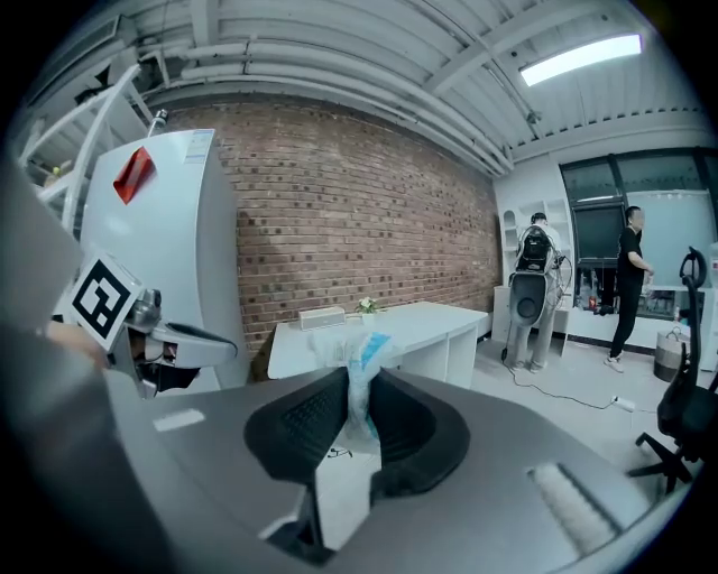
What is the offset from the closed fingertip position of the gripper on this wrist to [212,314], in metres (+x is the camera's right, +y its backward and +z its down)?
(-0.484, -0.337, 0.038)

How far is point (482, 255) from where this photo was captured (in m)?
1.982

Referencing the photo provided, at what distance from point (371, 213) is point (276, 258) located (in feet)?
2.479

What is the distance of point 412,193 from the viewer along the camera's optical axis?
4.581 ft

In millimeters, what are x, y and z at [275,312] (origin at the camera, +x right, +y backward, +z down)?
(-541, -973, 158)

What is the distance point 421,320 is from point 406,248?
26.85 inches

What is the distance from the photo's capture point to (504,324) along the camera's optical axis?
1841 mm

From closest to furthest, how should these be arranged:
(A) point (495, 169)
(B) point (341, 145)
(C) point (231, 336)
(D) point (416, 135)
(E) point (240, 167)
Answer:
(C) point (231, 336) < (E) point (240, 167) < (B) point (341, 145) < (D) point (416, 135) < (A) point (495, 169)

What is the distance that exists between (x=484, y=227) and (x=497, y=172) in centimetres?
105.9

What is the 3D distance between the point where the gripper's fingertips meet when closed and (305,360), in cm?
52.1

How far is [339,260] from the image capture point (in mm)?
1139

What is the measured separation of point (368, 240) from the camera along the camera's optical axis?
1228 millimetres

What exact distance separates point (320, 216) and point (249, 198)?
464mm

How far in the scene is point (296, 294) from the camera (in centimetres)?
102.7

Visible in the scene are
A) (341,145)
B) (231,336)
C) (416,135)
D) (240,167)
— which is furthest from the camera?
(416,135)

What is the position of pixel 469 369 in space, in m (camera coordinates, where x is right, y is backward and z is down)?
(0.728, -0.986, 0.568)

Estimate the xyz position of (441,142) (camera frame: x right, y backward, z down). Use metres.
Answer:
(0.934, -1.561, -1.720)

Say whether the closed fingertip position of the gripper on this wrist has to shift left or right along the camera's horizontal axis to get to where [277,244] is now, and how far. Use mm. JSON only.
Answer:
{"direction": "left", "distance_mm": 515}

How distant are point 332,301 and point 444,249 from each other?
1.240 meters

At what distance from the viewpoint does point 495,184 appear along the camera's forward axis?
2.132 meters

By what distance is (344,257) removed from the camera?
1.156m

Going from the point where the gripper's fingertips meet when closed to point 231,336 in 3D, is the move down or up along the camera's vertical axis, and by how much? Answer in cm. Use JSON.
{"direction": "down", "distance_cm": 16.4}

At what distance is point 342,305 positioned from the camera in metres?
1.166

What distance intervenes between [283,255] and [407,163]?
138.9 cm

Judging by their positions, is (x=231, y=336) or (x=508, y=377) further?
(x=508, y=377)

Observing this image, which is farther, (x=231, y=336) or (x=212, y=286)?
(x=231, y=336)
